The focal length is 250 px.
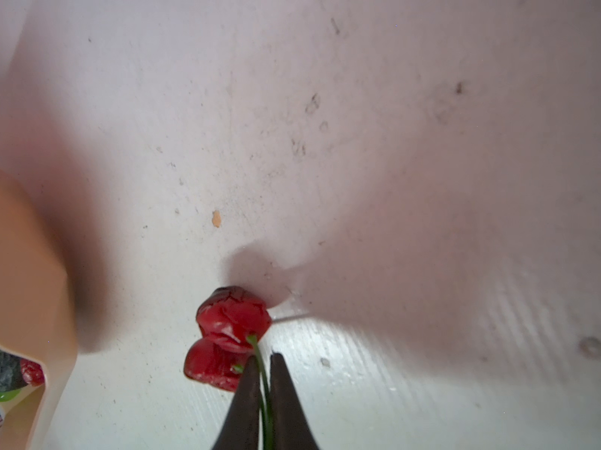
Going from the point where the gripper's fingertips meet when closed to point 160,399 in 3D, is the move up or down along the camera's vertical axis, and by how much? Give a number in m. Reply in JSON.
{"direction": "down", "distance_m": 0.069}

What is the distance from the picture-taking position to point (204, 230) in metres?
0.12

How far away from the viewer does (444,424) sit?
0.10 metres

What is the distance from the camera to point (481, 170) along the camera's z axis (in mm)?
77

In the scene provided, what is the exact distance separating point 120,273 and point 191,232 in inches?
3.06

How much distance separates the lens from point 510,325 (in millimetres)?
83

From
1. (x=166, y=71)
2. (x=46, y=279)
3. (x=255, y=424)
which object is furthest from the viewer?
(x=46, y=279)

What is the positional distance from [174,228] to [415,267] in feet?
0.37

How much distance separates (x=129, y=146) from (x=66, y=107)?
0.06 meters

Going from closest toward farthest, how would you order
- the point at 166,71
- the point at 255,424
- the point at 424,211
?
1. the point at 255,424
2. the point at 424,211
3. the point at 166,71

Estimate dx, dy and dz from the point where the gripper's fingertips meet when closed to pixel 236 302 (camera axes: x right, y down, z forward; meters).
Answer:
(-0.014, -0.019, 0.012)

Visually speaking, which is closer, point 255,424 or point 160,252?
point 255,424

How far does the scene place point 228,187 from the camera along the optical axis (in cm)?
10.8

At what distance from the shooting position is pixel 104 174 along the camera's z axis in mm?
138

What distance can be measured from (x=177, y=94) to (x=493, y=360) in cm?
15.0

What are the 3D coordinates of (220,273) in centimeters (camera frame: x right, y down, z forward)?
(-4.1, 2.3, 12.2)

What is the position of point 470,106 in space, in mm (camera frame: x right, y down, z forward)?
(44, -30, 74)

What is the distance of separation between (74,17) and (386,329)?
212 millimetres

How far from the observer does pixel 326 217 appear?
9.6cm

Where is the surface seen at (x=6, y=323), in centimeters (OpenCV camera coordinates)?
(-13.7, 4.3, 10.0)

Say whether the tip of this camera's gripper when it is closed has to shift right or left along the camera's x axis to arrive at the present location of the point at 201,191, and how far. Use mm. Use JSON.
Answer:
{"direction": "left", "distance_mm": 33}

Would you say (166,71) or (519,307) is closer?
(519,307)

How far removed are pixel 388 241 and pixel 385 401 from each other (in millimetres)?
61

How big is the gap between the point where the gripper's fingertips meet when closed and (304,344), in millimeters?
25

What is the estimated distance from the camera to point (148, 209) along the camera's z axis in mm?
131

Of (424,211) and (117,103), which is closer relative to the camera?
(424,211)

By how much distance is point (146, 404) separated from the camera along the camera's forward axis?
0.597 ft
